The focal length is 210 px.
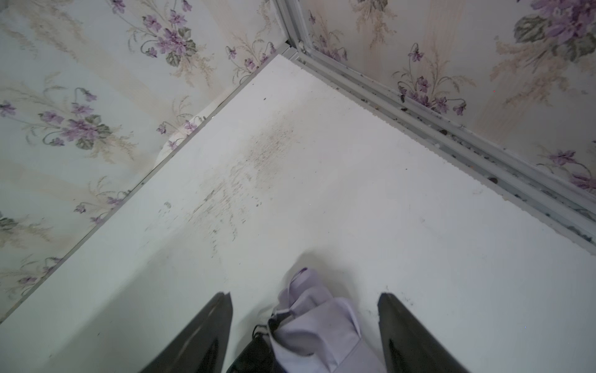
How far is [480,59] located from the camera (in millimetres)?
247

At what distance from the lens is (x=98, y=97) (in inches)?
15.24

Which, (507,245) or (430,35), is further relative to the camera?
(430,35)

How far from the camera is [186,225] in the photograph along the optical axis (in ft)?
1.163

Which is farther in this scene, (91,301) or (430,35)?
(91,301)

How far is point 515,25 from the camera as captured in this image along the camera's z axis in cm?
20.5

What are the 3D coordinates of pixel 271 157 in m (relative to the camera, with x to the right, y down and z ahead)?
(-0.046, -0.043, 0.348)

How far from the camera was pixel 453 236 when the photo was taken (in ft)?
0.732

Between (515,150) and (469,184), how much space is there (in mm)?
112

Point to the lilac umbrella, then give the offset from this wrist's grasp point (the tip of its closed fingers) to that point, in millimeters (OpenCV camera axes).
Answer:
[317,325], offset (16, 64, 88)

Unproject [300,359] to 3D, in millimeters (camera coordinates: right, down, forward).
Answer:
(1, 136, 176)

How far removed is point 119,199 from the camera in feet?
1.485

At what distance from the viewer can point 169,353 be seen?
65mm

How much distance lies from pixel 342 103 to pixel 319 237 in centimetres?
20.2

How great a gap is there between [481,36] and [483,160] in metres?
0.130

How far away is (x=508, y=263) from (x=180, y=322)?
1.291ft

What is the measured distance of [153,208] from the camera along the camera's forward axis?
15.64 inches

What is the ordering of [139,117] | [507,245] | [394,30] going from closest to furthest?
[507,245], [394,30], [139,117]
